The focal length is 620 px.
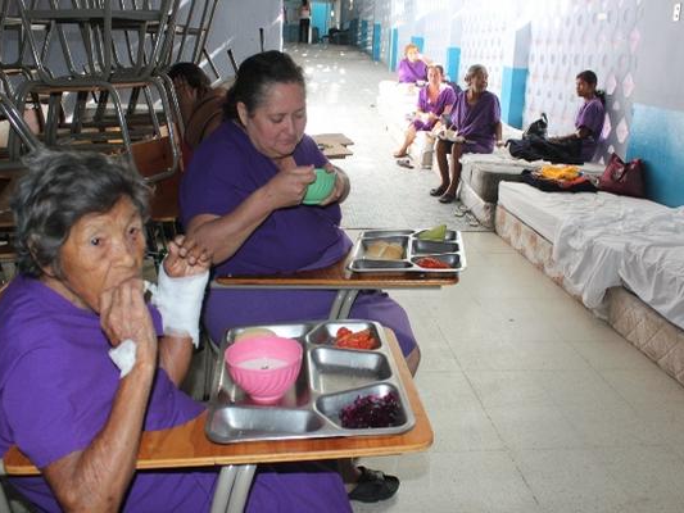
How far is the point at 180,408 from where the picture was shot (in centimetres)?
120

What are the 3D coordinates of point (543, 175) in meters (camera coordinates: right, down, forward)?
(1.51, -0.61, 4.68)

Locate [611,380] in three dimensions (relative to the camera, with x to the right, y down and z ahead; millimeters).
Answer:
(1186, 545, 2749)

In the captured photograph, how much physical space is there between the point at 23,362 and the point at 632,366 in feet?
8.79

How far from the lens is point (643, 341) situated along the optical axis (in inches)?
118

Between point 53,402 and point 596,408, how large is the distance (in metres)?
2.20

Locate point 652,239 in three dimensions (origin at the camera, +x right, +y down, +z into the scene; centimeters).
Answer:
(162, -9, 327)

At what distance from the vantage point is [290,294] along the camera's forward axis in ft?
6.33

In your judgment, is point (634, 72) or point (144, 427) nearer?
point (144, 427)

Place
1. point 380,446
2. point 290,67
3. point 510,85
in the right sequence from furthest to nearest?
point 510,85 > point 290,67 > point 380,446

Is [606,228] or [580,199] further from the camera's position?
[580,199]

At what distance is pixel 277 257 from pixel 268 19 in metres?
5.29

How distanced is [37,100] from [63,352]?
2.96m

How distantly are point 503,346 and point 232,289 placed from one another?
167 cm

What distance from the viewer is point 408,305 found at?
351cm

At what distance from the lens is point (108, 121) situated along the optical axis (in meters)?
3.54

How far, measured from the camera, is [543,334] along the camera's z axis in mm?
3190

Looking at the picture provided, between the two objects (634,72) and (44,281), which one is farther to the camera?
(634,72)

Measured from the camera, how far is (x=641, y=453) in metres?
2.24

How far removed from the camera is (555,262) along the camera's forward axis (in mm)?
3831

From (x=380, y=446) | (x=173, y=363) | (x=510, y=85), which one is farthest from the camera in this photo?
(x=510, y=85)

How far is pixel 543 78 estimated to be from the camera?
6231 mm

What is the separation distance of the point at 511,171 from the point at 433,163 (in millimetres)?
2086
